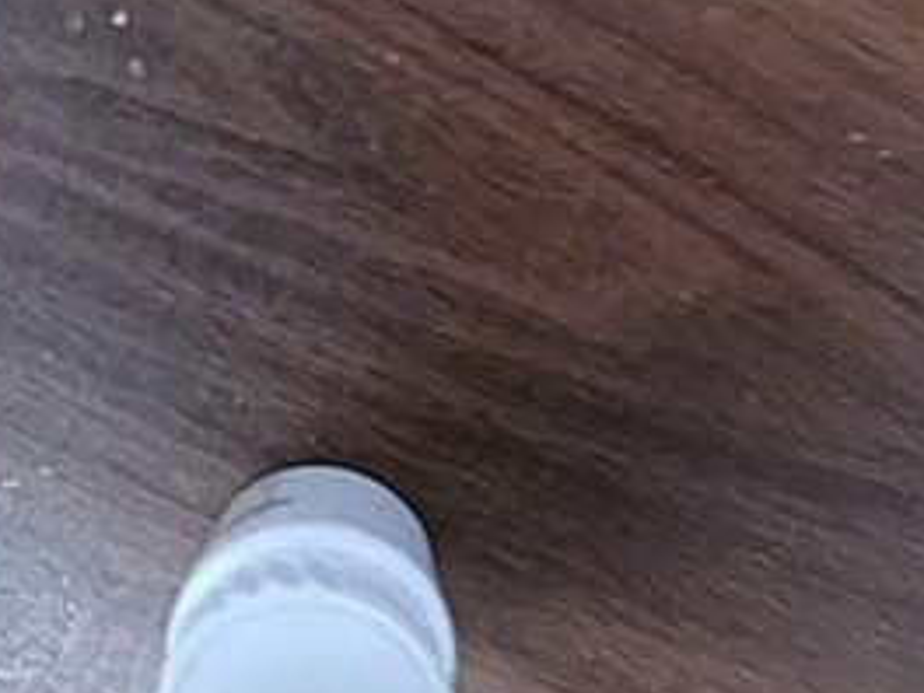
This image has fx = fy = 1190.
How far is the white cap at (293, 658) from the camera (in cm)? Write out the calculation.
Real size ≈ 2.8 cm
Opposite edges: (169, 658), (453, 658)
Apparent size = 453 - 169 = 284 px
Distance from the camera = focal length · real size / apparent size = 1190 · 2.8 / 284 = 11.7 cm
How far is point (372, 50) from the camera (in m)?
0.17
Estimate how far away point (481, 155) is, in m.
0.17
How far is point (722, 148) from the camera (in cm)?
16.6
